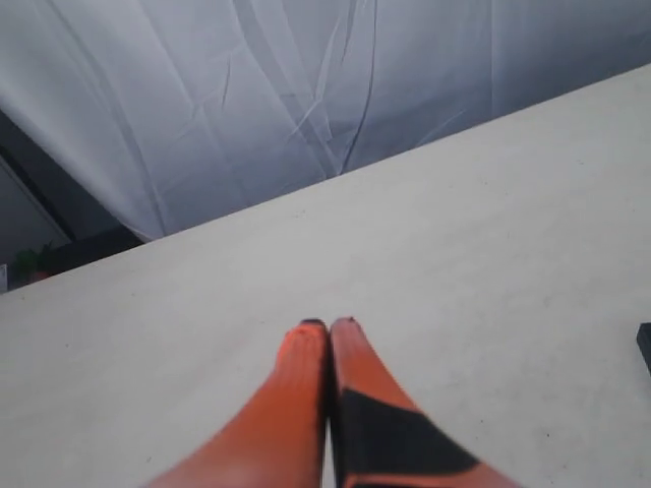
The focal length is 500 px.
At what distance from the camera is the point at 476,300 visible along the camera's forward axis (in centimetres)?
47.8

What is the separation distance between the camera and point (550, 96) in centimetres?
77.2

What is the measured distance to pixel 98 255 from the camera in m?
0.94

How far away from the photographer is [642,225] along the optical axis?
0.50 m

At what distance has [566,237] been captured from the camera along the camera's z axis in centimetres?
50.9

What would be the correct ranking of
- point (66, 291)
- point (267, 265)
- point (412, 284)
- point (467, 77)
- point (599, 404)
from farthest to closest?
point (467, 77) → point (66, 291) → point (267, 265) → point (412, 284) → point (599, 404)

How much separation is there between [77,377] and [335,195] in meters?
0.35

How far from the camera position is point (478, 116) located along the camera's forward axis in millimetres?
766

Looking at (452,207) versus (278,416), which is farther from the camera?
(452,207)

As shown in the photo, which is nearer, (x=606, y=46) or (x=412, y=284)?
(x=412, y=284)

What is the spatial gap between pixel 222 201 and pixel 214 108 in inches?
5.78

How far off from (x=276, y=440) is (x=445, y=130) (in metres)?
0.74

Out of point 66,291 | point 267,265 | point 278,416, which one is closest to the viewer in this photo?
point 278,416

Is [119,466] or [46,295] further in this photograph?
[46,295]

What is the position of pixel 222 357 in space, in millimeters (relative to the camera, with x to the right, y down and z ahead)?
(-100, 134, 495)

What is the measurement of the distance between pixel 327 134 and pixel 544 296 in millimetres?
379

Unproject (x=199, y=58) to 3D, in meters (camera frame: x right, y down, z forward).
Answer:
(-0.150, -0.198, 0.610)

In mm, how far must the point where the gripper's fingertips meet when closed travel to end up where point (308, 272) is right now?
432

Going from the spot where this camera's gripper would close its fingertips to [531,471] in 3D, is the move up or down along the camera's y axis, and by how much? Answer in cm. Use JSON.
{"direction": "down", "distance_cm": 14.9}

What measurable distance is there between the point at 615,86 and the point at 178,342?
63.8 centimetres

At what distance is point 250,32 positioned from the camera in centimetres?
60.5

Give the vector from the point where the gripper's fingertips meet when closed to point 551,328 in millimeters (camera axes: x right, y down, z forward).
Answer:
(197, 62, 321)

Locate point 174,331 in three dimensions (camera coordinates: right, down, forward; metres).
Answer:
(-0.158, 0.117, 0.531)

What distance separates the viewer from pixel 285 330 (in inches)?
19.75

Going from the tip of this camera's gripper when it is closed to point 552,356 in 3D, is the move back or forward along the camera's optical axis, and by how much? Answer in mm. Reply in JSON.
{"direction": "forward", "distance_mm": 304}

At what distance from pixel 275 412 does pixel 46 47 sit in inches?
23.82

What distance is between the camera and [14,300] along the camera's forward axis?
2.040 feet
